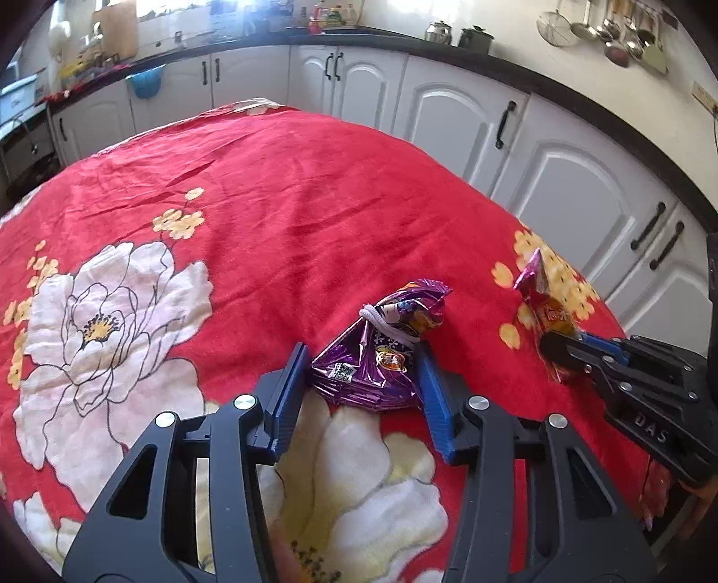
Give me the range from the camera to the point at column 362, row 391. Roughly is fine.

Approx. 10 cm

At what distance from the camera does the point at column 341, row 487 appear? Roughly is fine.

Approx. 8 cm

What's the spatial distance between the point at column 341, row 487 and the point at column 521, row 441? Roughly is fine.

Approx. 7 cm

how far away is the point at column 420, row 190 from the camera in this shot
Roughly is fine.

Approx. 22 cm

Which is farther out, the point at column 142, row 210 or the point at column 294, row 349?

The point at column 142, row 210

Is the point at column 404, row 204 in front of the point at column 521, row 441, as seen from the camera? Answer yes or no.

No

